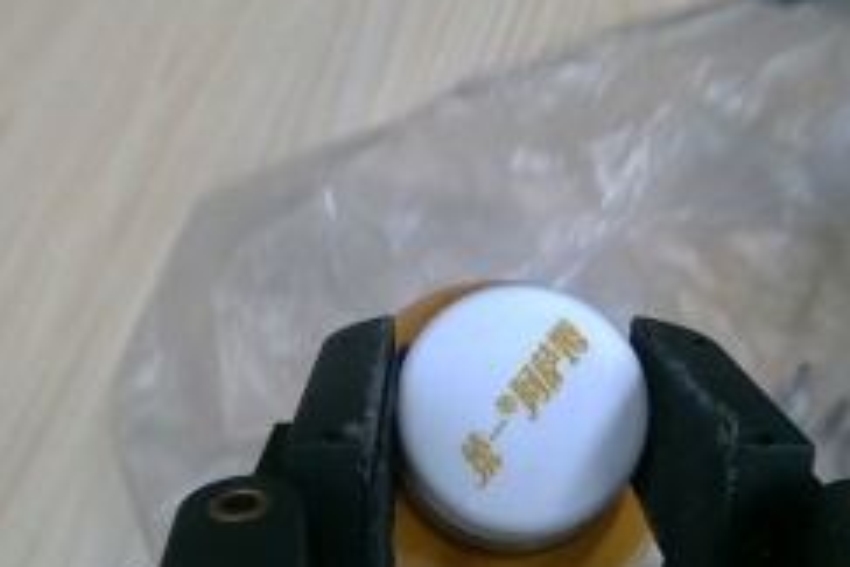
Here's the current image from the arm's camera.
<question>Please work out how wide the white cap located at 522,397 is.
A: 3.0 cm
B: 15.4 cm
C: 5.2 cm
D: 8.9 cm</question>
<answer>A</answer>
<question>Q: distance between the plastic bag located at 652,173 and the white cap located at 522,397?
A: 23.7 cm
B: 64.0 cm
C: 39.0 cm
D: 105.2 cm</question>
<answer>A</answer>
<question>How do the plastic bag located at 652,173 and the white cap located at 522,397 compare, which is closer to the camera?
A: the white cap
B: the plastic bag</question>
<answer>A</answer>
